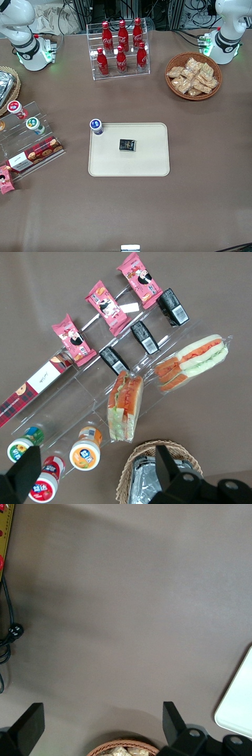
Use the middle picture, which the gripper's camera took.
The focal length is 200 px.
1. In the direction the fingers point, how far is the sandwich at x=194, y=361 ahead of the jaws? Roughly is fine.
18 cm
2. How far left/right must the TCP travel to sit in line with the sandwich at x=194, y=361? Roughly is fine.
14 cm to the right
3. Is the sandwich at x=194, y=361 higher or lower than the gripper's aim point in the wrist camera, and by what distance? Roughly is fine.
6 cm up
